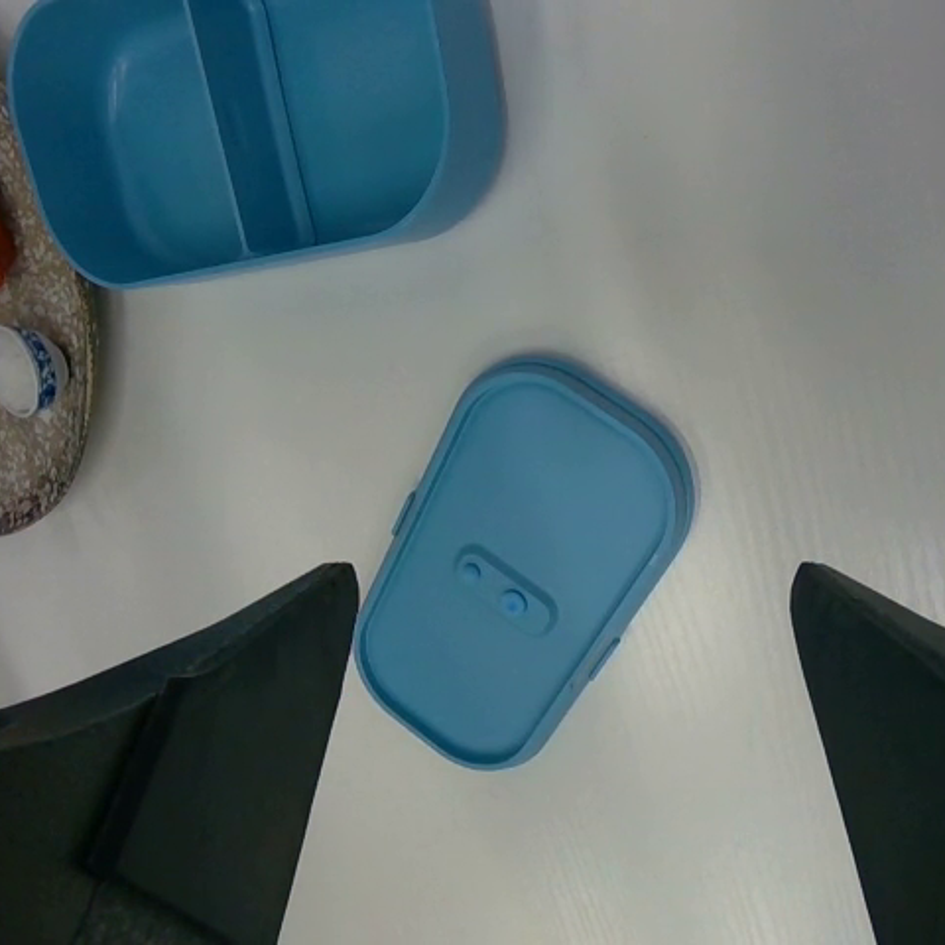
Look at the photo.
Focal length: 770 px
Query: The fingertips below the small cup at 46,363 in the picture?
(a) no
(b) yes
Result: (b) yes
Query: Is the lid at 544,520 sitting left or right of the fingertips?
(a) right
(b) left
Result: (b) left
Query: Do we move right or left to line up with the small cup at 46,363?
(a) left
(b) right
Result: (a) left
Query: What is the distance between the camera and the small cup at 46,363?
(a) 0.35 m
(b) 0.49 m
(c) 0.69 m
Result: (a) 0.35 m
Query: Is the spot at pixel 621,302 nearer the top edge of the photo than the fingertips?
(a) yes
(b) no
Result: (a) yes
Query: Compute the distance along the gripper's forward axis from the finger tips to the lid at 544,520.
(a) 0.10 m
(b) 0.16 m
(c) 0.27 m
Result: (a) 0.10 m
